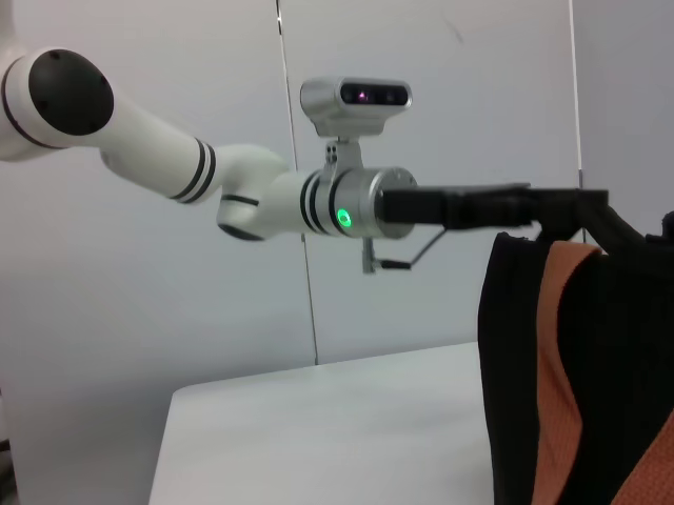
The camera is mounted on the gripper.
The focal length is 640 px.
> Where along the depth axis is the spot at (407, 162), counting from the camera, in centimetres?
88.8 centimetres
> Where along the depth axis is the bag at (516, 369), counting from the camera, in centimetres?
29.0 centimetres
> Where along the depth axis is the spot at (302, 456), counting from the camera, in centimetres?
57.9 centimetres
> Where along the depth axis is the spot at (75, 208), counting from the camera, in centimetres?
81.5 centimetres
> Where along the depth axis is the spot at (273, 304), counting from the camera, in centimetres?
87.3 centimetres
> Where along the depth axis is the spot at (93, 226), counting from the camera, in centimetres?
82.1 centimetres
